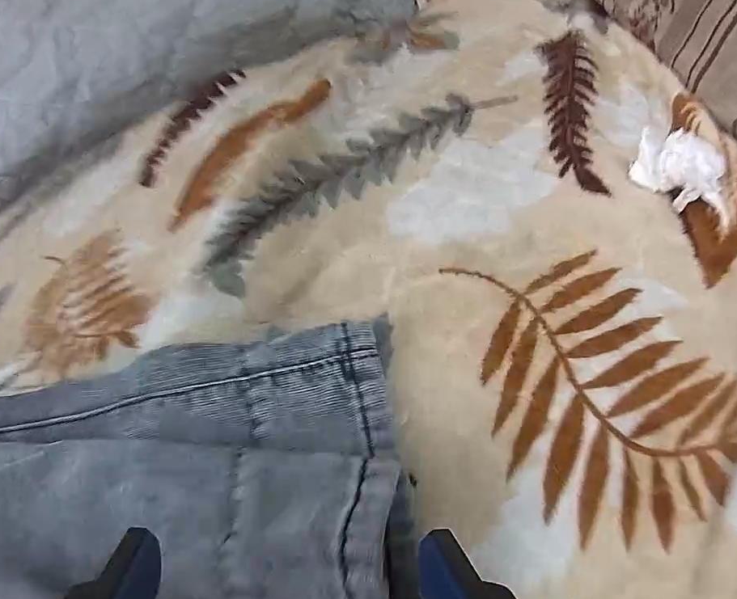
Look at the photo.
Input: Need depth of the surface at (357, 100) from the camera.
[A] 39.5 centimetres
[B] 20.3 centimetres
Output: A
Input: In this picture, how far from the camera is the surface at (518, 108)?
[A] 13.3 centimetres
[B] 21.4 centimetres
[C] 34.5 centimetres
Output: C
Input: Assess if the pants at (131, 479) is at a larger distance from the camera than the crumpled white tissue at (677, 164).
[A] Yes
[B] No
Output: B
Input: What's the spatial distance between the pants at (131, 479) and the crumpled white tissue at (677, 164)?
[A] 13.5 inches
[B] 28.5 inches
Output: A
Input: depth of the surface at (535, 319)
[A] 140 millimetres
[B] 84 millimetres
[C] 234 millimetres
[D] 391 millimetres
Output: C
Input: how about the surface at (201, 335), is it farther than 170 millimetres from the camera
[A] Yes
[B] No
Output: A
